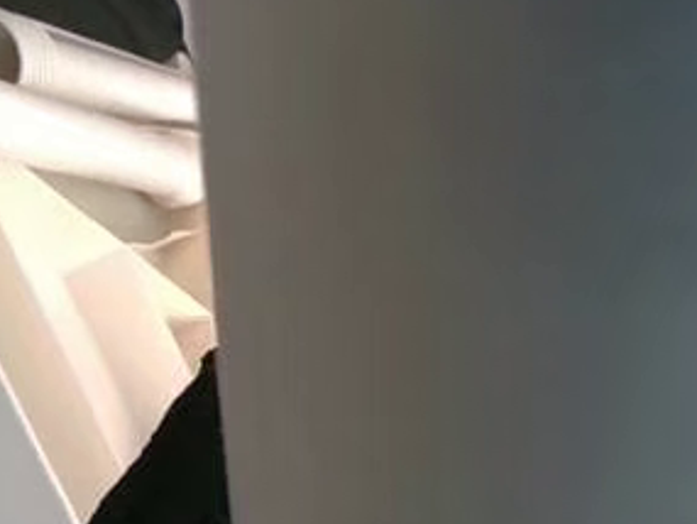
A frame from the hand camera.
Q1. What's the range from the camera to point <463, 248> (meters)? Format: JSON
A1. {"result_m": 0.053}

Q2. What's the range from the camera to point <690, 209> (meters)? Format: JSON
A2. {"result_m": 0.049}

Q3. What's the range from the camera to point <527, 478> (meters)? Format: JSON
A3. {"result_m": 0.056}

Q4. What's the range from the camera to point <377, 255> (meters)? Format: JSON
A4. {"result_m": 0.055}

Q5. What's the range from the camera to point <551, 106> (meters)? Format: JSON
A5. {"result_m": 0.049}

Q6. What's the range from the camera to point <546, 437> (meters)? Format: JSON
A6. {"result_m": 0.055}

